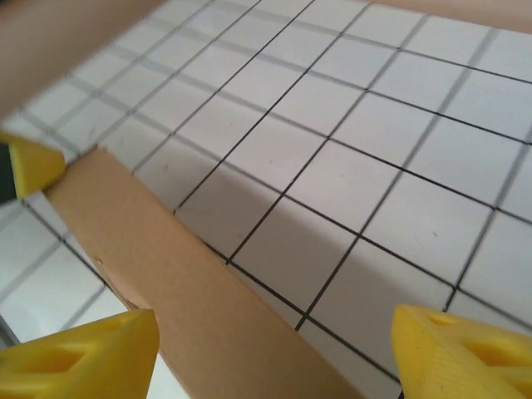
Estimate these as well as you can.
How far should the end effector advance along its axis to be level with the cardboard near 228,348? 38 millimeters
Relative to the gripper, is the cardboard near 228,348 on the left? yes
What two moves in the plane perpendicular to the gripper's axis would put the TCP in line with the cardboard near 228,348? left 20 millimeters / down 57 millimeters
